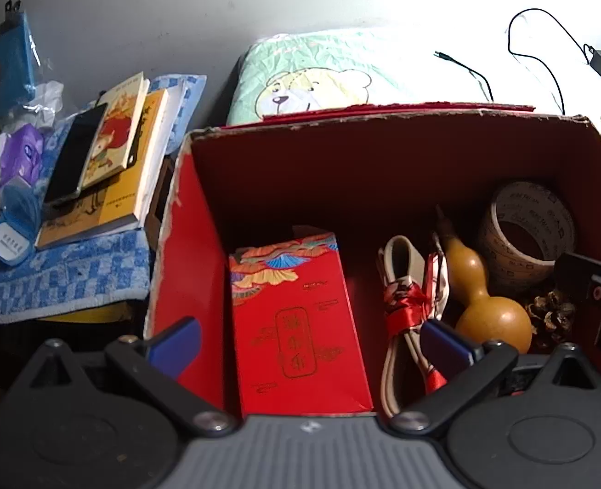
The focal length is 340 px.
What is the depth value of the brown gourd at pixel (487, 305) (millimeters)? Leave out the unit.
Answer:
201
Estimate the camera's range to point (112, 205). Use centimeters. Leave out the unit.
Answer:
35.9
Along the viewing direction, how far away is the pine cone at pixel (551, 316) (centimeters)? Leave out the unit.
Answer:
19.9
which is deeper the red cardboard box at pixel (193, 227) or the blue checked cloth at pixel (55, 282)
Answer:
blue checked cloth
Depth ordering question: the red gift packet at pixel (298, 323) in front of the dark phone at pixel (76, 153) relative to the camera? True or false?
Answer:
true
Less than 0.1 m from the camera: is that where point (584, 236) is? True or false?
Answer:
false
